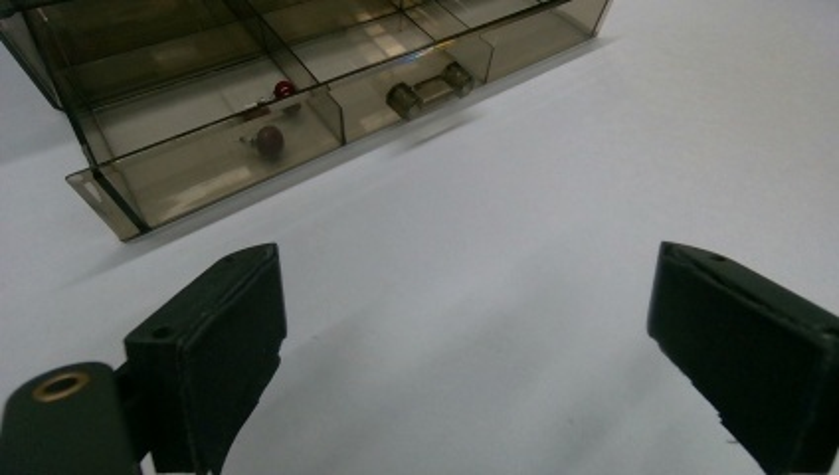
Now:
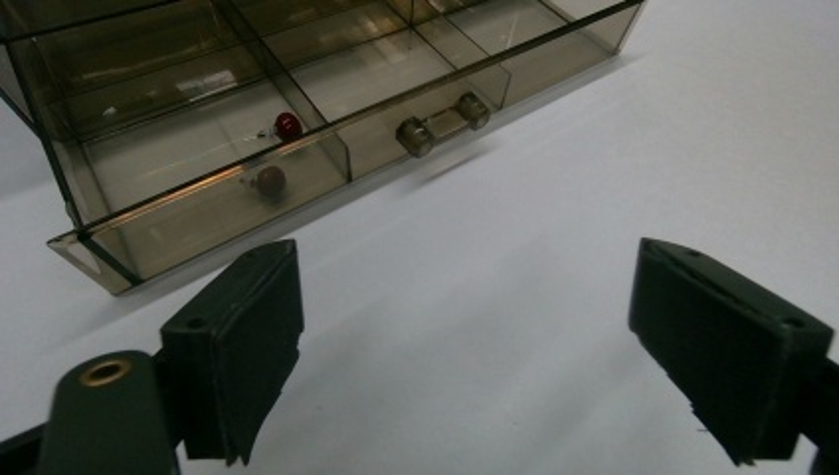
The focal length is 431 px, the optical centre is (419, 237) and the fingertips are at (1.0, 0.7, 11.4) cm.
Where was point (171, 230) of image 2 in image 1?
[175, 181]
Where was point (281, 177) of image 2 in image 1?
[280, 137]
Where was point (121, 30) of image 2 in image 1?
[130, 0]
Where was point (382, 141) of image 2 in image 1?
[374, 104]
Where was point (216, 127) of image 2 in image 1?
[218, 97]
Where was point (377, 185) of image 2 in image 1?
[370, 148]
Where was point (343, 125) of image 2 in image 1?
[335, 85]
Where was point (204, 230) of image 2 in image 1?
[207, 184]
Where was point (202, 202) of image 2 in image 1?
[205, 159]
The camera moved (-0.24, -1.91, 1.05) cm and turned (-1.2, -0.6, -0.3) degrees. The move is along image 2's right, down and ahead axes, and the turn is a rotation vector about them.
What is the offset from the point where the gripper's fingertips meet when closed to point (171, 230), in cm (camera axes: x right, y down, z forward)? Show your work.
Match in image 1: (175, 181)
Lens distortion: small
Corrected for the turn = (175, 181) rotated by (1.2, 0.6, 0.3) degrees = (181, 171)
Shift in y = 171 - 230 = -59 px
Pixels from centre = 171 - 237 = -66 px
Depth = (focal length * move down - pixels from centre * move ahead) / shift = (431 * (-1.91) - (-66) * 1.05) / (-59) = (-823.21 - (-69.3)) / (-59) = -753.91 / (-59) = 12.8 cm
Right of the camera = (x - centre x) * depth / focal length = (171 - 419) * 12.8 / 431 = -7.4 cm
Down from the camera = (y - centre y) * depth / focal length = (230 - 237) * 12.8 / 431 = -0.2 cm
From the fingertips = (right, down, depth) - fingertips = (-7.4, -0.2, 12.8) - (1.0, 0.7, 11.4) = (-8.4, -0.9, 1.4) cm
Between the fingers? no
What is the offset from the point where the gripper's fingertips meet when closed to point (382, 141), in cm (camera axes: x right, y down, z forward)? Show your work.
Match in image 1: (374, 104)
Lens distortion: small
Corrected for the turn = (374, 104) rotated by (1.2, 0.6, 0.3) degrees = (379, 94)
Shift in y = 94 - 141 = -47 px
Pixels from centre = 94 - 237 = -143 px
Depth = (focal length * move down - pixels from centre * move ahead) / shift = (431 * (-1.91) - (-143) * 1.05) / (-47) = (-823.21 - (-150.15)) / (-47) = -673.06 / (-47) = 14.3 cm
Right of the camera = (x - centre x) * depth / focal length = (382 - 419) * 14.3 / 431 = -1.2 cm
Down from the camera = (y - centre y) * depth / focal length = (141 - 237) * 14.3 / 431 = -3.2 cm
From the fingertips = (right, down, depth) - fingertips = (-1.2, -3.2, 14.3) - (1.0, 0.7, 11.4) = (-2.2, -3.9, 2.9) cm
Between the fingers? no
